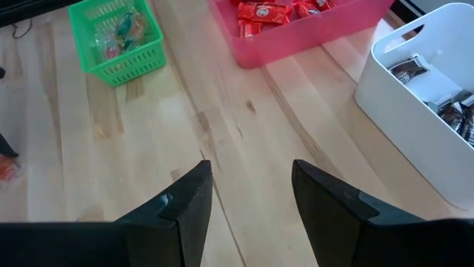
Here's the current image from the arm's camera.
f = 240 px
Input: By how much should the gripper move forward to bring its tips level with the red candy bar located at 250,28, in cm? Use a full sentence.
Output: The gripper's remaining advance to be level with the red candy bar located at 250,28 is 30.9 cm.
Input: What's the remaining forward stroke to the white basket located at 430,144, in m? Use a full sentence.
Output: Depth-wise, along the approach, the white basket located at 430,144 lies in front of the fingers by 0.116 m.
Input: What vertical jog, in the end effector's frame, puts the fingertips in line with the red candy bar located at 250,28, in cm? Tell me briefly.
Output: The gripper should go 7.4 cm up.
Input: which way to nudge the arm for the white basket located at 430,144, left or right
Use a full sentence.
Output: Relative to my fingers, the white basket located at 430,144 is on my right.
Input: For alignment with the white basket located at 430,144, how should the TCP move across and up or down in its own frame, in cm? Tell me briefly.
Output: You'd move 17.7 cm right and 3.6 cm down.
